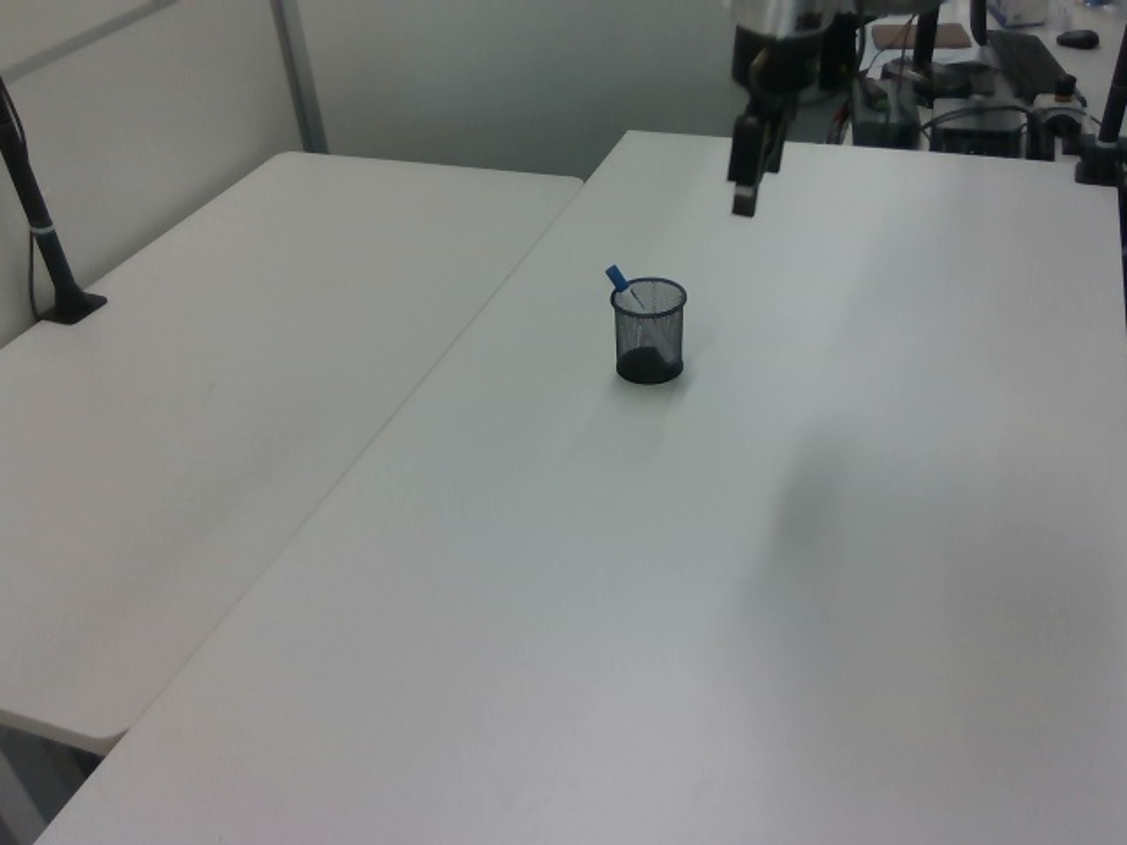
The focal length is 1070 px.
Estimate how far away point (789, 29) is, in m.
0.89
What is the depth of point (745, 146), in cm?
94.2
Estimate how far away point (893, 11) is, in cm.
79.9
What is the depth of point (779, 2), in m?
0.88
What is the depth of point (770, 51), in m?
0.93
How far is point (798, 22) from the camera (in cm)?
88.8
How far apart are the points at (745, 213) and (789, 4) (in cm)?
19.2
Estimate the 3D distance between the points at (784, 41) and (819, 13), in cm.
4.4
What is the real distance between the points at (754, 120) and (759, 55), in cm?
5.4
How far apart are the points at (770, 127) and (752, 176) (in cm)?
5.0
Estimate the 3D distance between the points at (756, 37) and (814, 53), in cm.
5.2
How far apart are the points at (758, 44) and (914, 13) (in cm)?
15.4
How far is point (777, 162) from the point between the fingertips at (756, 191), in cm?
4.5
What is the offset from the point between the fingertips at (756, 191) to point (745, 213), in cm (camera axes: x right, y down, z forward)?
-1.7, 3.1, -4.3
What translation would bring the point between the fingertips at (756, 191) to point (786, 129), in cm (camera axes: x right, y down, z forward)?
2.7, -5.7, -1.2
